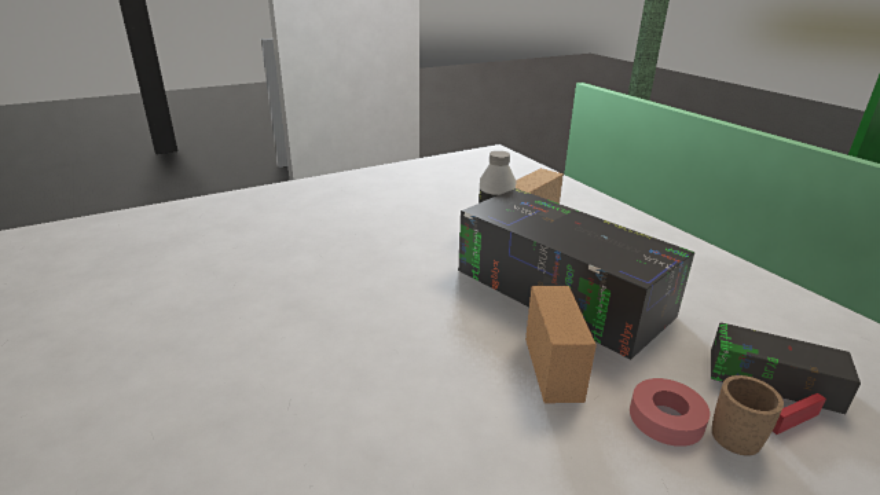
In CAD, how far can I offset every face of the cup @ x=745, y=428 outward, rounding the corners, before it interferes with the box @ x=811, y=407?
About 1.3 cm

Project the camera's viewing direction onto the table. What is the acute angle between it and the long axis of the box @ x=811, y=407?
About 64 degrees

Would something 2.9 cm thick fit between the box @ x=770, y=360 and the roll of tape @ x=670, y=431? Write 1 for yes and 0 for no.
1

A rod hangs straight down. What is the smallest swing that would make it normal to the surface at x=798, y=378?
About 90 degrees

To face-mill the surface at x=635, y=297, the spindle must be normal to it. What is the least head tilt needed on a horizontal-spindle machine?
About 0 degrees

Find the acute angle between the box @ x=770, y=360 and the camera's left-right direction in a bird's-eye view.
About 24 degrees

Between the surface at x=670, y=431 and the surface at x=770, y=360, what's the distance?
About 13.7 cm

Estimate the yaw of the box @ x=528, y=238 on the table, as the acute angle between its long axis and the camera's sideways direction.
About 45 degrees

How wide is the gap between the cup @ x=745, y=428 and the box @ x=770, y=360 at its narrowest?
About 5.1 cm

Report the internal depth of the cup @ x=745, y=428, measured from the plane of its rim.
About 4.6 cm

